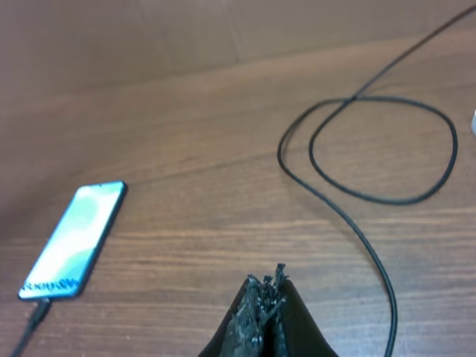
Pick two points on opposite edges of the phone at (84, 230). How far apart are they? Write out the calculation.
Actual size: about 16.0 cm
Endpoints: (46, 298), (112, 182)
Apparent size = sqrt((112 - 46)^2 + (298 - 182)^2) = 133 px
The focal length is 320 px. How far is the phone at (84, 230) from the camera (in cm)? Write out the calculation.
Depth = focal length * actual size / apparent size = 320 * 16.0 / 133 = 38.5 cm
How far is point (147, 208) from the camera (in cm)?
40.8
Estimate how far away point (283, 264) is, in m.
0.313
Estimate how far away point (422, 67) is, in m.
0.492
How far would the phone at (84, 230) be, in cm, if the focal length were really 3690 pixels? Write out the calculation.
Depth = focal length * actual size / apparent size = 3690 * 16.0 / 133 = 443.9 cm
